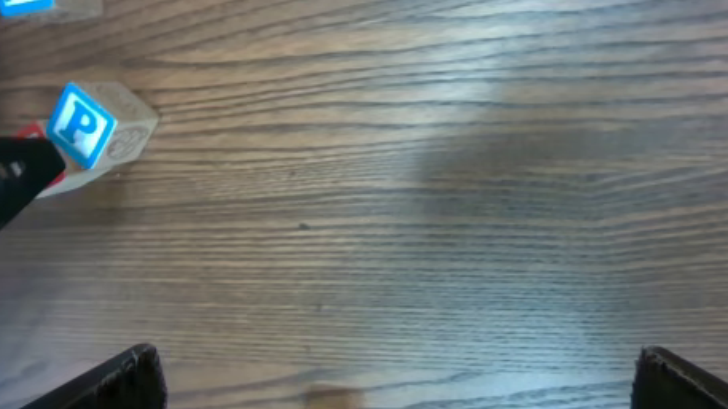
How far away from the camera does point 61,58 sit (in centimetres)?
27.0

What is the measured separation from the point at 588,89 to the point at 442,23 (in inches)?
2.57

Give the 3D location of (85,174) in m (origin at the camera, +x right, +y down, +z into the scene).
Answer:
(-0.130, -0.014, 0.249)

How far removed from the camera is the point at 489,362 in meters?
0.239

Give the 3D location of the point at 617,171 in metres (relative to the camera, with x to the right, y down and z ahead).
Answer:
(0.103, -0.014, 0.203)

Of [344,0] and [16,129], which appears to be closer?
[344,0]

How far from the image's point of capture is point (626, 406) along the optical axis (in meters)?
0.224

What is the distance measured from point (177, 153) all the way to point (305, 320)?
0.344ft

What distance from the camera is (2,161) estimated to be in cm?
20.8

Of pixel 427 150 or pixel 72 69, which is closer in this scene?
pixel 427 150

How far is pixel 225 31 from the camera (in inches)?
9.42

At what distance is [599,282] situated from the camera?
215 mm

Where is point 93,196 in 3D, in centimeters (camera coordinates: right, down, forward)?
(-14.4, -0.5, 28.4)

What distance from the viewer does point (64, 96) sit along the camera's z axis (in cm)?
23.5

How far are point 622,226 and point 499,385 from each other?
0.093 meters

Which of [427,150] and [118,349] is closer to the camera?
[427,150]

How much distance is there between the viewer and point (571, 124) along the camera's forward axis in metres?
0.204

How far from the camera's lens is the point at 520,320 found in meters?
0.230

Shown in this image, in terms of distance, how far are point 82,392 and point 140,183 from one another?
21.4 cm

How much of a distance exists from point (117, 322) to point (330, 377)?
0.128 metres

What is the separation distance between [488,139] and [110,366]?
6.64 inches

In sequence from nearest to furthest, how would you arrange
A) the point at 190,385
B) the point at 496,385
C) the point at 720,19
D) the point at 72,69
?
the point at 720,19 → the point at 496,385 → the point at 72,69 → the point at 190,385

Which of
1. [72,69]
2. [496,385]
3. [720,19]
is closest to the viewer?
[720,19]
